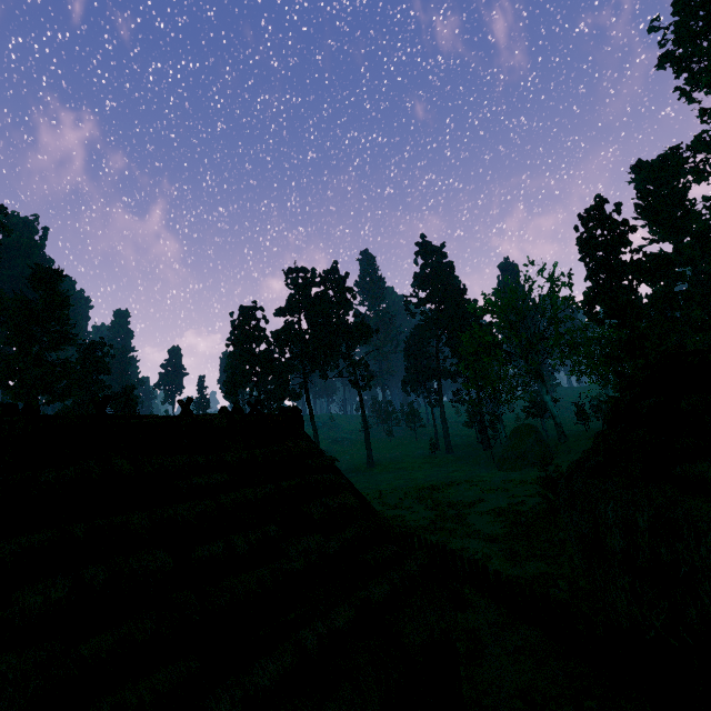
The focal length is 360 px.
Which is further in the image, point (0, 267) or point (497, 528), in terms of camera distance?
point (0, 267)

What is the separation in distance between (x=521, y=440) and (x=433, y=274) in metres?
38.1

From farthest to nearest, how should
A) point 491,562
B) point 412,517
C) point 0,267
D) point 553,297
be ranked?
point 0,267, point 553,297, point 412,517, point 491,562

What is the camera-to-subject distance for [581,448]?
3859 centimetres

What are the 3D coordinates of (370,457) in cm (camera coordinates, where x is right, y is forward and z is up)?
(250, 5925, -1694)

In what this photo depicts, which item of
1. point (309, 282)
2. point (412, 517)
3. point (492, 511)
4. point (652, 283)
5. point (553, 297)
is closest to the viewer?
point (492, 511)

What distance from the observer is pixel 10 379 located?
42.8 meters

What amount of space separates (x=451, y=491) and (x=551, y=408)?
19874mm

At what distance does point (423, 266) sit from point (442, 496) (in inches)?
1996

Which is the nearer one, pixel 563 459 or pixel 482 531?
pixel 482 531

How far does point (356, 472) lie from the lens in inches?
2249

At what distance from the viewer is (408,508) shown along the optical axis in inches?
1132

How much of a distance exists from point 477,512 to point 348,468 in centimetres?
3975

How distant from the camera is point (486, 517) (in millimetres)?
22641

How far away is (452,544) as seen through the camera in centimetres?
1752

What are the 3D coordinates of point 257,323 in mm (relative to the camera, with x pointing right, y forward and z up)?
(-16931, 61219, 5452)

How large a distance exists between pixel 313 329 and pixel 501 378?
31.2 meters

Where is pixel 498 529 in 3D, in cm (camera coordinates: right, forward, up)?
(782, 1947, -952)

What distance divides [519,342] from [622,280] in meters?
12.5

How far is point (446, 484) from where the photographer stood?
117 feet

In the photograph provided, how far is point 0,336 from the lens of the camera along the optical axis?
71938 mm

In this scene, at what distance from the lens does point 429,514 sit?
25625 mm
